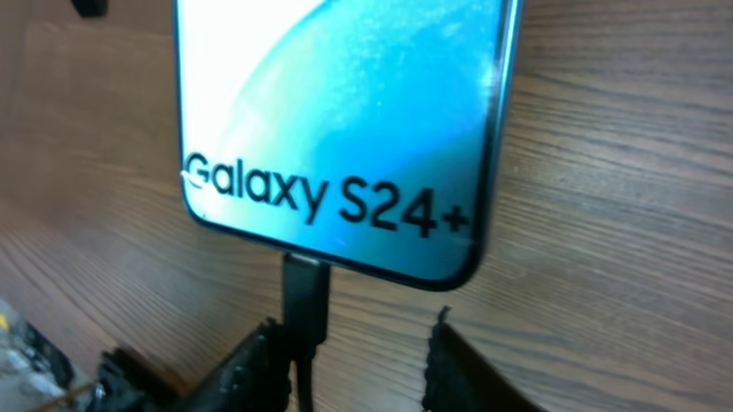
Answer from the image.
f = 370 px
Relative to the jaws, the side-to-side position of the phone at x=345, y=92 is 0.003 m left.
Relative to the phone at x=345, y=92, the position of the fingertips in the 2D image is lower.
